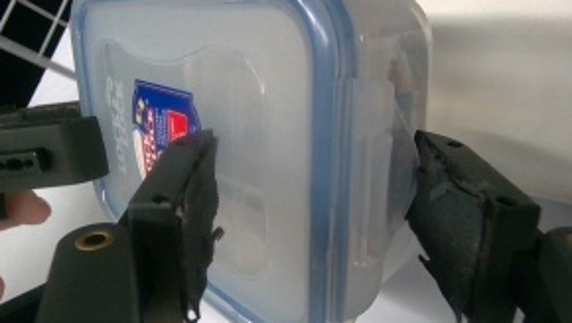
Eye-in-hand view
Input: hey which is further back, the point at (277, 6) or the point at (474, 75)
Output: The point at (474, 75), by depth.
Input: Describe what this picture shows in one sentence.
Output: A clear plastic container with a blue-edged lid and a blue and red label sits between black gripper fingers, with part of a person's hand visible at the left edge.
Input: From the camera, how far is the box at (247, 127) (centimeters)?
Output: I'd say 9.1 cm.
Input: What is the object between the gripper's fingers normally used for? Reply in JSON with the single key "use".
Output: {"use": "storing food or other small items"}
